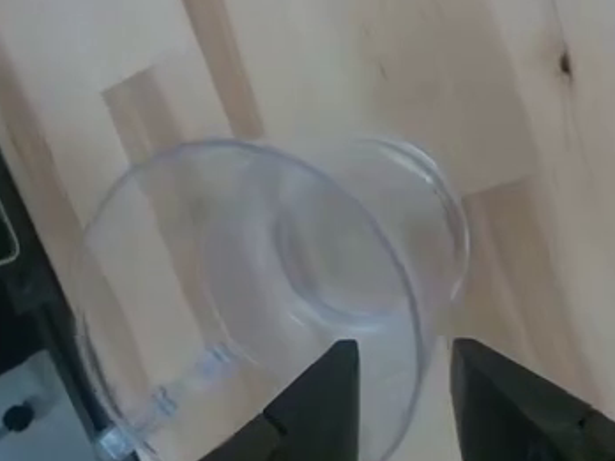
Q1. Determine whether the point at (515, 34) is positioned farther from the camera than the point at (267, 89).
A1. Nope

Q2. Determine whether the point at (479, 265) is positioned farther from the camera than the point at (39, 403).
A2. Nope

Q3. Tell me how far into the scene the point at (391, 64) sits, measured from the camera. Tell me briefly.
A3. From the viewpoint of this photo, the point at (391, 64) is 6.5 inches away.

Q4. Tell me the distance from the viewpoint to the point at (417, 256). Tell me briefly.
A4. Measured from the camera, the point at (417, 256) is 6.7 inches away.

